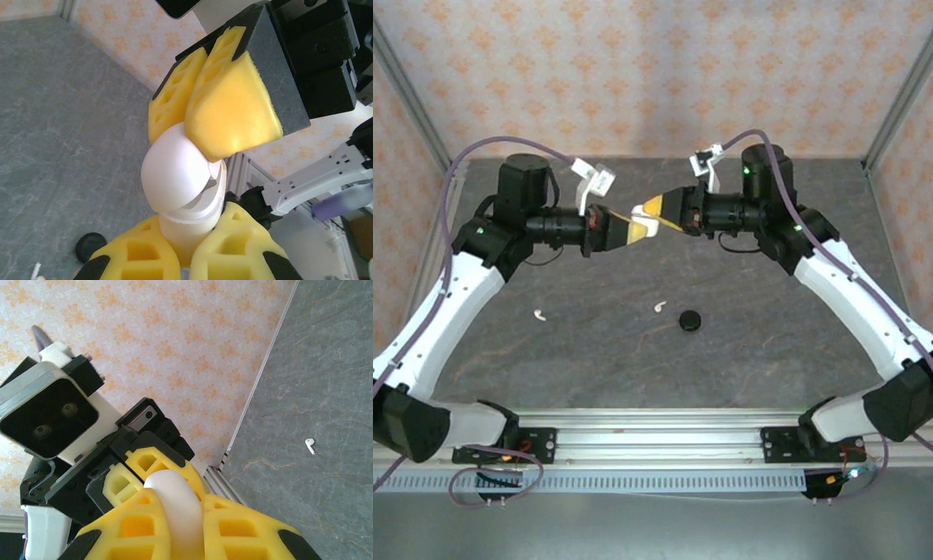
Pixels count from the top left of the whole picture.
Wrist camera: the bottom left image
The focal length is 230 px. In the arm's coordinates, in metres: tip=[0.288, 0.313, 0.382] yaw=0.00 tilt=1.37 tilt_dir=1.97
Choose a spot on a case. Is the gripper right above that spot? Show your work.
Case: pixel (172, 505)
Spot straight below the gripper: (189, 503)
Error right in the picture ≈ 0.009 m (as if seen from straight overhead; perspective puts the point's pixel left of the landing spot)
Error up in the picture ≈ -0.004 m
Picture right, in the arm's axes = (cos(yaw), sin(yaw)) = (cos(0.00), sin(0.00)) = (1.000, 0.000)
Picture up, in the arm's axes = (-sin(yaw), cos(yaw)) = (0.000, 1.000)
Move = error right × picture right + error up × picture up = 0.009 × (1.000, 0.000) + (-0.004) × (0.000, 1.000) = (0.009, -0.004) m
Target = tip + move = (0.288, 0.313) + (0.009, -0.004) = (0.297, 0.309) m
Distance to move = √(0.009² + (-0.004)²) = 0.010 m
Lined up (within 0.02 m)? 0.010 < 0.02, so yes
